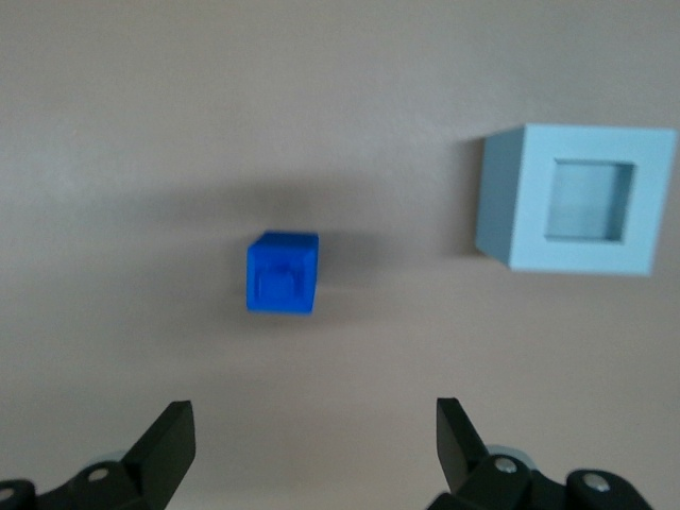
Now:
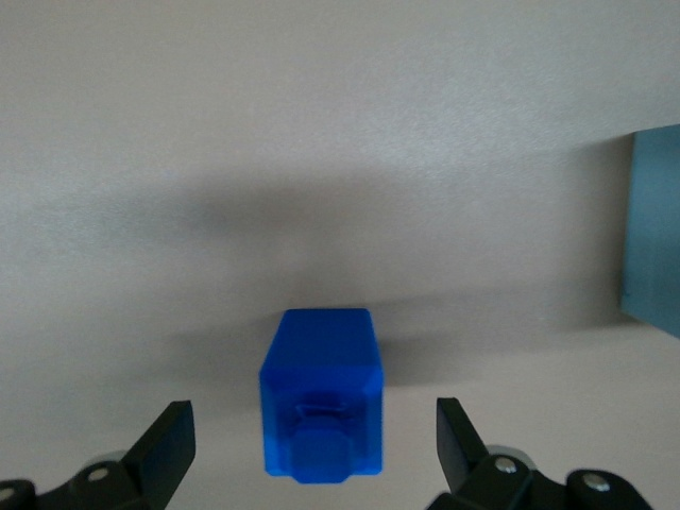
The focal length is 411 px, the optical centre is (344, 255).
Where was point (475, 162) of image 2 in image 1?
[388, 145]
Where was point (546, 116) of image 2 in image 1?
[433, 121]
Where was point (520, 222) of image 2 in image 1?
[414, 185]
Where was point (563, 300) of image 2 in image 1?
[440, 237]
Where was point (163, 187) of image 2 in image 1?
[194, 146]
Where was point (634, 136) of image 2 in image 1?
[485, 138]
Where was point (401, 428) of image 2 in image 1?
[334, 315]
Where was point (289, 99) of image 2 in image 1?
[277, 98]
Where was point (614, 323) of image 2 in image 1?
[471, 254]
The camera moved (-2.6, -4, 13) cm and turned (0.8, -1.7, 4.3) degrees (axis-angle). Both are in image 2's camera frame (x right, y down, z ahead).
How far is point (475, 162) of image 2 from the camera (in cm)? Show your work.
Same point in image 1: (388, 145)
Lens distortion: small
Corrected for the turn = (388, 145) rotated by (-0.8, 1.7, -4.3) degrees = (392, 147)
Shift in x = 392 - 475 = -83 px
Pixels from centre = 392 - 344 = 48 px
Depth = (focal length * move right - pixels from centre * move ahead) / shift = (411 * (-2.6) - 48 * 13) / (-83) = (-1068.6 - 624) / (-83) = -1692.6 / (-83) = 20.4 cm
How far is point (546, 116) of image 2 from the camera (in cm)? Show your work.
Same point in image 1: (433, 121)
Lens distortion: small
Corrected for the turn = (433, 121) rotated by (-0.8, 1.7, -4.3) degrees = (435, 120)
Shift in x = 435 - 546 = -111 px
Pixels from centre = 435 - 344 = 91 px
Depth = (focal length * move right - pixels from centre * move ahead) / shift = (411 * (-2.6) - 91 * 13) / (-111) = (-1068.6 - 1183) / (-111) = -2251.6 / (-111) = 20.3 cm
